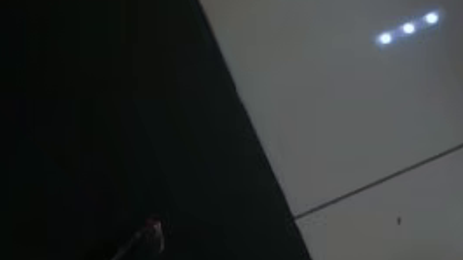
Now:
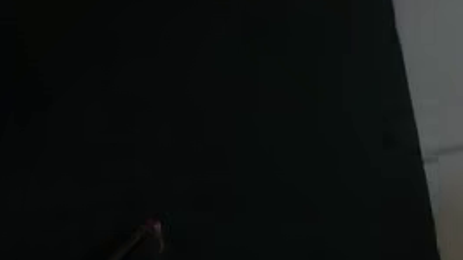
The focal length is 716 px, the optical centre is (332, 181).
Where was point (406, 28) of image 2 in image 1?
[251, 98]
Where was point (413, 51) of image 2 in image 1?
[263, 119]
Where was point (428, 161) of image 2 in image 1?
[304, 224]
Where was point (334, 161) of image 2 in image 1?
[213, 246]
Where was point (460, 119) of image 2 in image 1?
[324, 175]
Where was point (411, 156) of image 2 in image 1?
[286, 223]
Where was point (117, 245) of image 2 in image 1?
on the gripper
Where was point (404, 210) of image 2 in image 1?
out of view
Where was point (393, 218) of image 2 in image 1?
out of view
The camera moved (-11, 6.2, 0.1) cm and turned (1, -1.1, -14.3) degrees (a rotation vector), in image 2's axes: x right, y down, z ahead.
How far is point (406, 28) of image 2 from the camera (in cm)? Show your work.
In image 1: (251, 98)
Lens distortion: small
With the camera's turn undone = (251, 98) rotated by (-1, 1.1, 14.3) degrees = (286, 95)
Disparity in x = 286 - 406 = -120 px
Pixels from centre = 286 - 332 = -46 px
Depth = (focal length * move right - pixels from centre * move ahead) / disparity = (716 * (-11) - (-46) * 0.1) / (-120) = (-7876 - (-4.6)) / (-120) = -7871.4 / (-120) = 65.6 cm
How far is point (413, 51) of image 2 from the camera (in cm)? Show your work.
In image 1: (263, 119)
Lens distortion: small
With the camera's turn undone = (263, 119) rotated by (-1, 1.1, 14.3) degrees = (293, 118)
Disparity in x = 293 - 413 = -120 px
Pixels from centre = 293 - 332 = -39 px
Depth = (focal length * move right - pixels from centre * move ahead) / disparity = (716 * (-11) - (-39) * 0.1) / (-120) = (-7876 - (-3.9)) / (-120) = -7872.1 / (-120) = 65.6 cm
